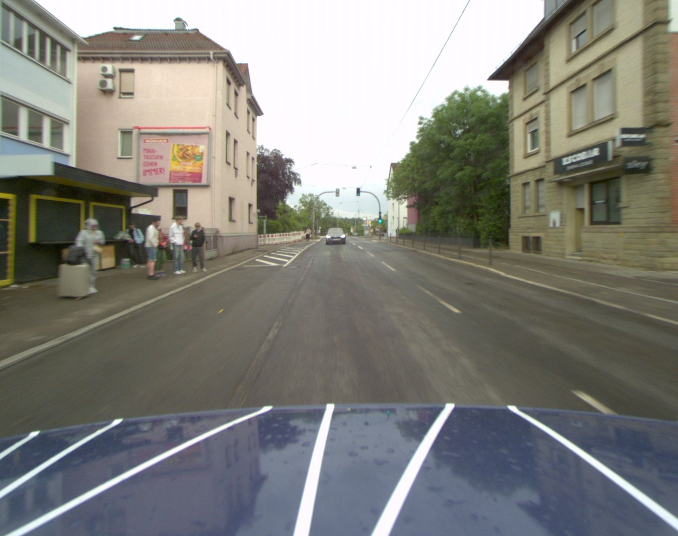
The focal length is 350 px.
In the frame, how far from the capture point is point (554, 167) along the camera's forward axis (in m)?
16.0

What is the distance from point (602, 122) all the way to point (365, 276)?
10.7 metres

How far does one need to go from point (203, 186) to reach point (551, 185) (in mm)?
16842

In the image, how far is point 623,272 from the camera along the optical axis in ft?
39.3

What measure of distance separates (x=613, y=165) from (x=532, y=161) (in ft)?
20.1

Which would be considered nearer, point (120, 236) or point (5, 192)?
point (5, 192)

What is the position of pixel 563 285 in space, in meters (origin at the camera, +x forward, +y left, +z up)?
(9.77, -6.00, -0.43)

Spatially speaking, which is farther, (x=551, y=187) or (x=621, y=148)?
(x=551, y=187)

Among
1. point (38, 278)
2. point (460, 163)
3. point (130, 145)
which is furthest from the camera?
point (460, 163)

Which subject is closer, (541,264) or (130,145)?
(541,264)

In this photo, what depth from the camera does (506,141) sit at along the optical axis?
21802 mm

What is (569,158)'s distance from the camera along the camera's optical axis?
14358mm

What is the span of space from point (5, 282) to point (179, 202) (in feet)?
47.2

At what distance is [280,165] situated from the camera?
129 feet

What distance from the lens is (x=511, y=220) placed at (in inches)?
921

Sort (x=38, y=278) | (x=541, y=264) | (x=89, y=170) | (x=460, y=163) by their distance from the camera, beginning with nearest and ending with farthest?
1. (x=38, y=278)
2. (x=541, y=264)
3. (x=89, y=170)
4. (x=460, y=163)

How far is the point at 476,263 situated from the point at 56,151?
59.9ft

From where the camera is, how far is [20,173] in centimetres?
806

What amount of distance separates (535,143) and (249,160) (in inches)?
709

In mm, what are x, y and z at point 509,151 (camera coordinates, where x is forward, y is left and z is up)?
(21778, -10669, 7351)

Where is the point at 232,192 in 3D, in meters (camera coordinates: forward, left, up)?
(19.77, 6.16, 4.36)

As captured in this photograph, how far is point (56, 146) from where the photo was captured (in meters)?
15.0

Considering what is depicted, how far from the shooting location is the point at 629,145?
11.0 metres
